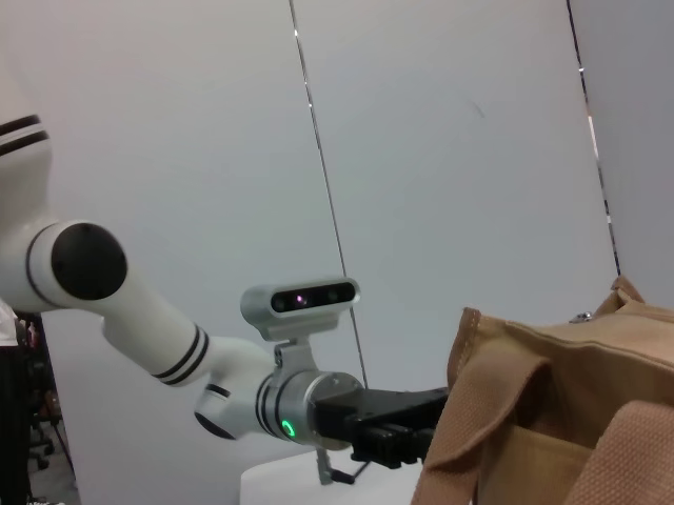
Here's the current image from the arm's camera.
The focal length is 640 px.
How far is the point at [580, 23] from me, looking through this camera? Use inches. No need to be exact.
37 in.

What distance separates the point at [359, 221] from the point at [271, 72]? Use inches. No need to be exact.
Around 10 in.

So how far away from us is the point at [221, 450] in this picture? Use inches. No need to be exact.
The camera is 35 in from the point at [221, 450].

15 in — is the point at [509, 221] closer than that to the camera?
no

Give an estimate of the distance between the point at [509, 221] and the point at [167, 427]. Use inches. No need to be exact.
It comes to 22 in.

